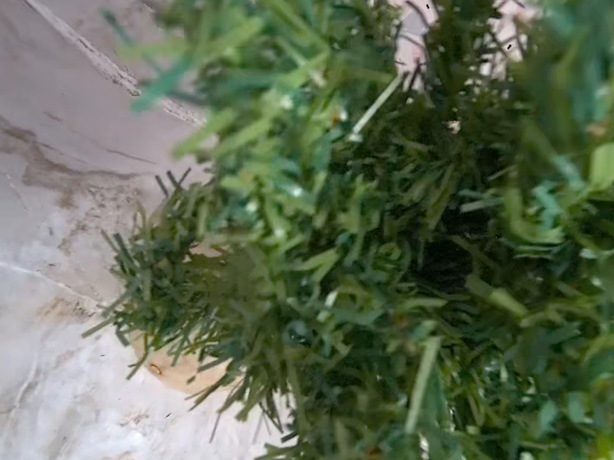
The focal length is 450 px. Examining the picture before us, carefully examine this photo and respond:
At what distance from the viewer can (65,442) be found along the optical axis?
9.51 inches

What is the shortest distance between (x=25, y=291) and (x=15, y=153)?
0.237 ft

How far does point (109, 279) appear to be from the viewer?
281 mm

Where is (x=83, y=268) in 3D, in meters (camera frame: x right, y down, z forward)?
(-0.125, 0.023, 0.274)

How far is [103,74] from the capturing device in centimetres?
31.9

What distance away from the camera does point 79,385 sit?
25.3cm

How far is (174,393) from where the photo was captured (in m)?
0.281

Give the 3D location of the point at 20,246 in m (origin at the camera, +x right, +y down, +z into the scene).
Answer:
(-0.148, 0.010, 0.260)

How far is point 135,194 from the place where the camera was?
12.08 inches

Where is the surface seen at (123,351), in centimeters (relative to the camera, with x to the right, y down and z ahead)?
(-10.5, 6.8, 27.2)

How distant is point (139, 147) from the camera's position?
0.318 metres

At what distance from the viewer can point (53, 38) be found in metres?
0.307

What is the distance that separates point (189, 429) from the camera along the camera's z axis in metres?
0.279
